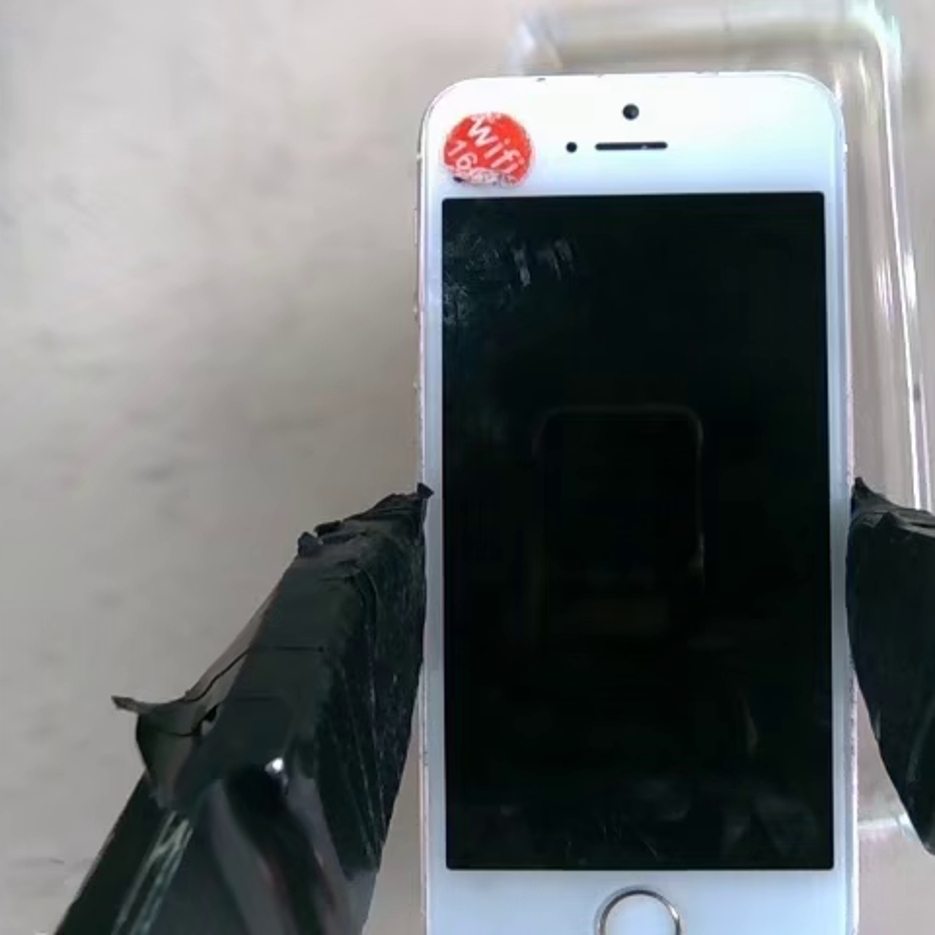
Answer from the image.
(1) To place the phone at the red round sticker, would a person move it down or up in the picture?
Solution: up
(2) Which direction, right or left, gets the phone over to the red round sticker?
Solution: left
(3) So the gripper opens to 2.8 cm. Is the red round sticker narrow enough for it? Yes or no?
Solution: yes
